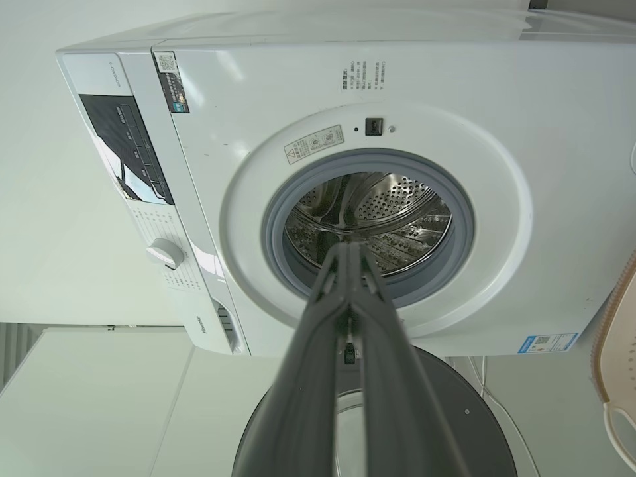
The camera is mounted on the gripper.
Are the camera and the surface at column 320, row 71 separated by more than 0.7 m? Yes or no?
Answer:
No.
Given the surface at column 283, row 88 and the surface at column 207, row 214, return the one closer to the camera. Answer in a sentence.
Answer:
The nearer one is the surface at column 283, row 88.
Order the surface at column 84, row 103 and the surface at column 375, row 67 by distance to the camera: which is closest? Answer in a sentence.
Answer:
It's the surface at column 375, row 67.
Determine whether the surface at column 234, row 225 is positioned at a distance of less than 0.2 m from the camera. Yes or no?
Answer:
No.
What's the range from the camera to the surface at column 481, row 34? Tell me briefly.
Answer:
Somewhere near 0.354 m.
